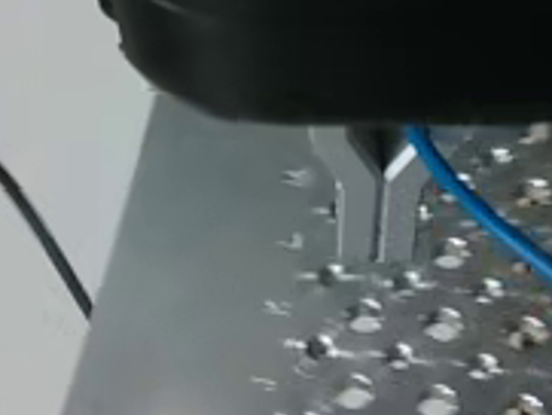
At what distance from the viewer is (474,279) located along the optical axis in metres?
0.238

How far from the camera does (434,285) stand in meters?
0.239

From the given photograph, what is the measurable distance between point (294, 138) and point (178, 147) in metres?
0.034

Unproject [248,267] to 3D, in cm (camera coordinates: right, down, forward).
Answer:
(-0.7, 1.6, 25.0)

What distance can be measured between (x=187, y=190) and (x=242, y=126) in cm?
2.6

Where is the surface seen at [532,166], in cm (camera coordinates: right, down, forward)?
(7.0, -1.1, 25.0)

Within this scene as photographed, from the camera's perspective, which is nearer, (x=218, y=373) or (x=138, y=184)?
(x=218, y=373)

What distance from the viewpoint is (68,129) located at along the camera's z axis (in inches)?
11.71

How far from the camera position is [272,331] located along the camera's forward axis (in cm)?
24.0

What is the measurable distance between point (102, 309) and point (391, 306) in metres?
0.077

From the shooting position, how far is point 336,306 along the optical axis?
0.240 metres

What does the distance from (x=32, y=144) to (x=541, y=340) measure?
0.549 feet

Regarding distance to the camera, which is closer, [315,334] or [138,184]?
[315,334]

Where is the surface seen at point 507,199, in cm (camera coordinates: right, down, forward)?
(6.2, -0.2, 24.7)

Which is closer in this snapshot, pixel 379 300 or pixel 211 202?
pixel 379 300

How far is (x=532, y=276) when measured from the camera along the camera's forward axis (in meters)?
0.236

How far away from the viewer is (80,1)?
325 mm

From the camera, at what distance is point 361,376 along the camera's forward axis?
23.1 cm

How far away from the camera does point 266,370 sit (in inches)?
9.26

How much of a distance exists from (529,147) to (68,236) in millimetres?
137
